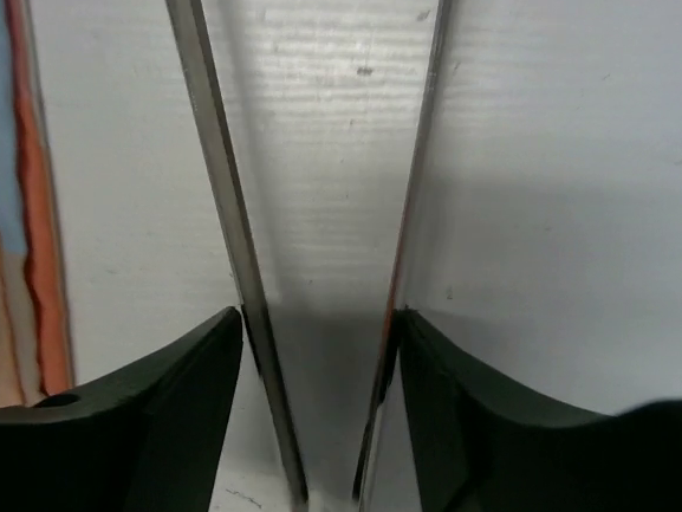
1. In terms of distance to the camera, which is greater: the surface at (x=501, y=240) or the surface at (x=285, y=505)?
the surface at (x=285, y=505)
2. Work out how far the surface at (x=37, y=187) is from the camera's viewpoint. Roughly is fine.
about 16 cm
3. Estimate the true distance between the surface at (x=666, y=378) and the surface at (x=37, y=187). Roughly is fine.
about 22 cm
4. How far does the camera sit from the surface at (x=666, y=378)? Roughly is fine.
about 15 cm
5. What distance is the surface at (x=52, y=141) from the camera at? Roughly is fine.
about 15 cm
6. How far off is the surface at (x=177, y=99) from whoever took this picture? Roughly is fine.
about 15 cm
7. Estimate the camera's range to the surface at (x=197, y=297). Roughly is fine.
about 16 cm
